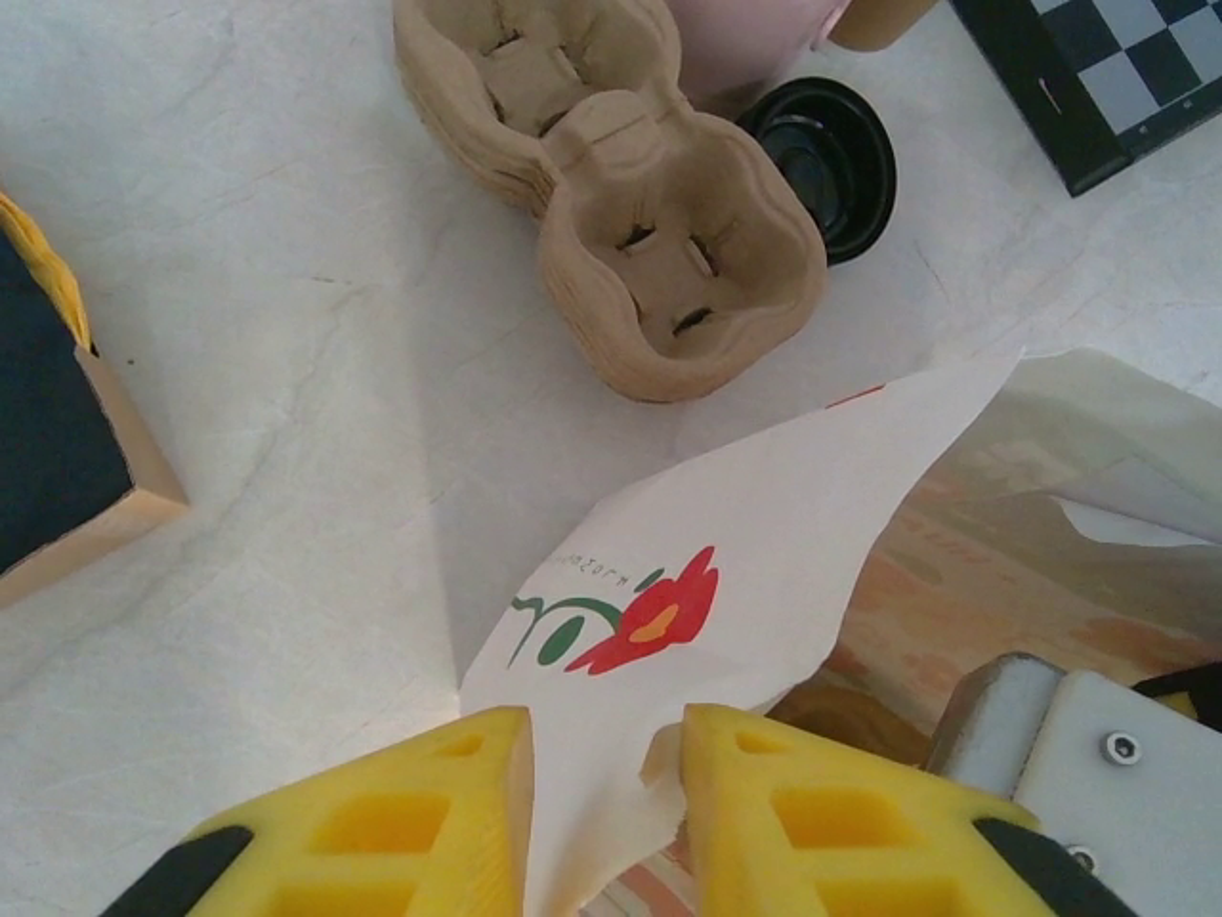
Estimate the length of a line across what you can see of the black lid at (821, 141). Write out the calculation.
Real span ≈ 8.6 cm
Opposite edges: (785, 85), (881, 232)
Apparent span = √((881 − 785)² + (232 − 85)²) = 176 px
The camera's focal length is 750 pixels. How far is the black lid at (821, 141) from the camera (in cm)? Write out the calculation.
Depth = focal length × real span / apparent span = 750 × 8.6 / 176 = 36.6 cm
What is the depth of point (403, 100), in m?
0.373
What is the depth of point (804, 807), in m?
0.070
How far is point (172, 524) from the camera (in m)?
0.319
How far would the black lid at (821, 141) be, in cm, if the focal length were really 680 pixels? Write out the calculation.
Depth = focal length × real span / apparent span = 680 × 8.6 / 176 = 33.2 cm
